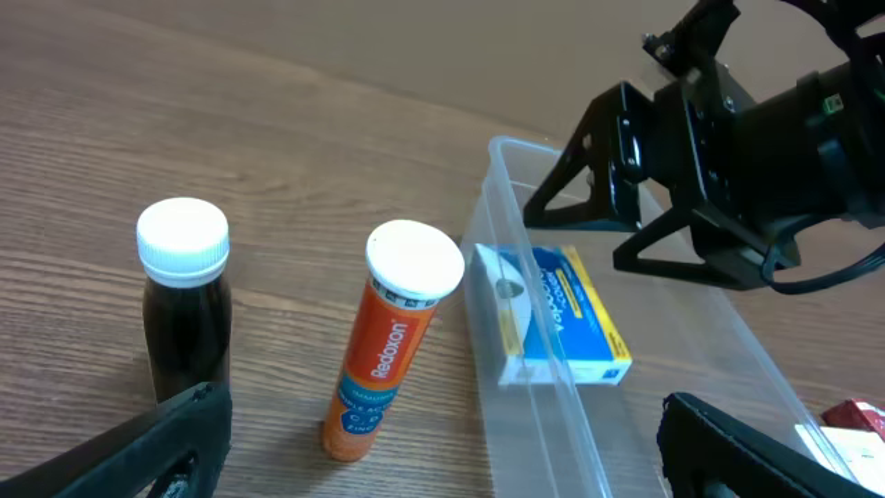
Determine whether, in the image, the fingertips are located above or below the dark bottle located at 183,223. Below
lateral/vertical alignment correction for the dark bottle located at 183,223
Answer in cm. Left by 9.2 centimetres, up by 1.1 centimetres
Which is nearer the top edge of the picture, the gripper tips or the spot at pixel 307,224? The spot at pixel 307,224
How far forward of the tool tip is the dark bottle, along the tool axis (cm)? Around 7.5 centimetres
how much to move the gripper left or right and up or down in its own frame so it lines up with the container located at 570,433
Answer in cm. Right by 4.9 centimetres, down by 6.7 centimetres
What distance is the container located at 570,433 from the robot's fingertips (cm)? Around 9.8 centimetres
